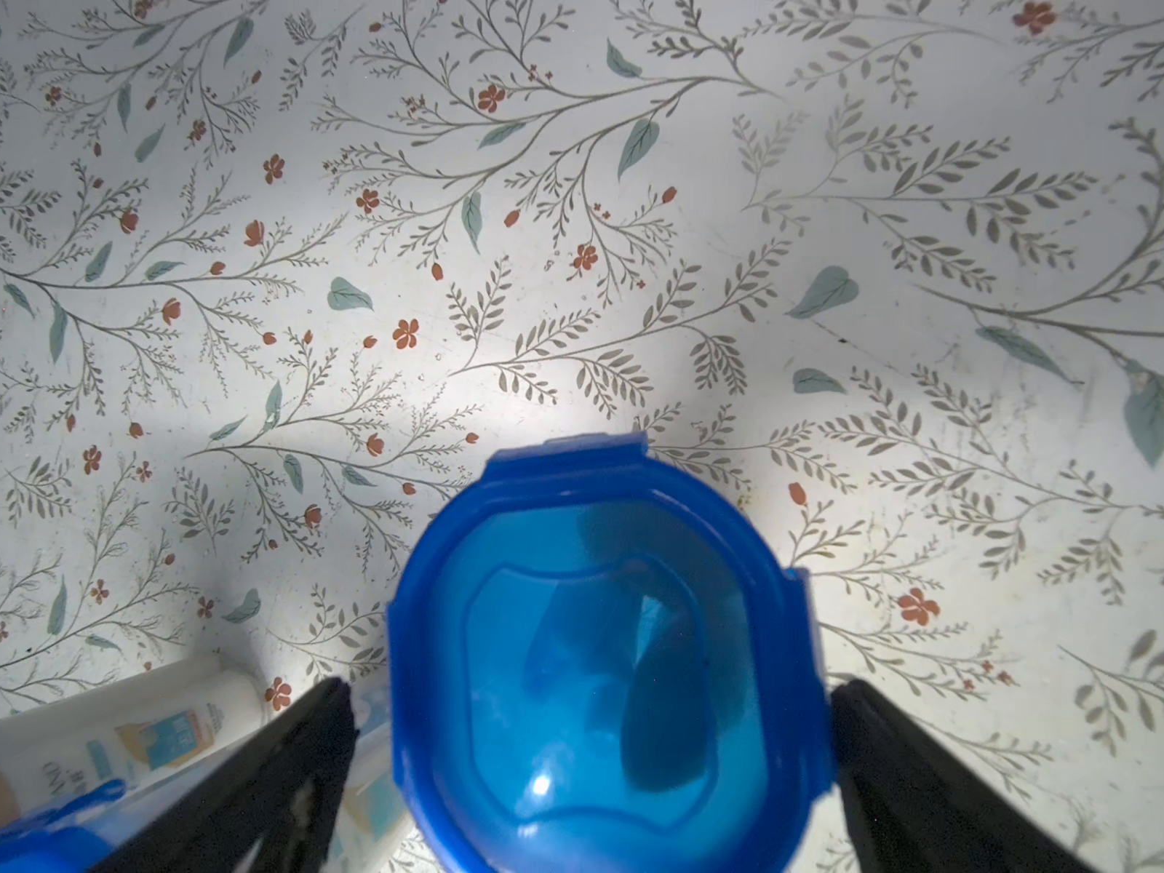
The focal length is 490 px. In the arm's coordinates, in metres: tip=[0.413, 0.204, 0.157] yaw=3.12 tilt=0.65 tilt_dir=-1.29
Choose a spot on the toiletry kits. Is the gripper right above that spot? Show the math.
Toiletry kits: pixel (72, 755)
Going straight down, the gripper lands at: (600, 707)
Error right in the image ≈ -0.229 m
Error up in the image ≈ -0.058 m
Image right, in the arm's axes = (cos(yaw), sin(yaw)) = (cos(3.12), sin(3.12)) = (-1.000, 0.022)
Image up, in the arm's axes = (-sin(yaw), cos(yaw)) = (-0.022, -1.000)
Move = error right · image right + error up · image up = -0.229 · (-1.000, 0.022) + (-0.058) · (-0.022, -1.000) = (0.230, 0.053) m
Target = tip + move = (0.413, 0.204) + (0.230, 0.053) = (0.643, 0.257) m
Length of the move = √(0.230² + 0.053²) = 0.236 m
Lined up (within 0.02 m)? 0.236 ≥ 0.02, so no
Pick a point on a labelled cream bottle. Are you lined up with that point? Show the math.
Labelled cream bottle: pixel (171, 730)
Going straight down, the gripper lands at: (600, 707)
Error right in the image ≈ -0.227 m
Error up in the image ≈ -0.063 m
Image right, in the arm's axes = (cos(yaw), sin(yaw)) = (cos(3.12), sin(3.12)) = (-1.000, 0.022)
Image up, in the arm's axes = (-sin(yaw), cos(yaw)) = (-0.022, -1.000)
Move = error right · image right + error up · image up = -0.227 · (-1.000, 0.022) + (-0.063) · (-0.022, -1.000) = (0.228, 0.058) m
Target = tip + move = (0.413, 0.204) + (0.228, 0.058) = (0.641, 0.262) m
Length of the move = √(0.228² + 0.058²) = 0.235 m
Lined up (within 0.02 m)? 0.235 ≥ 0.02, so no
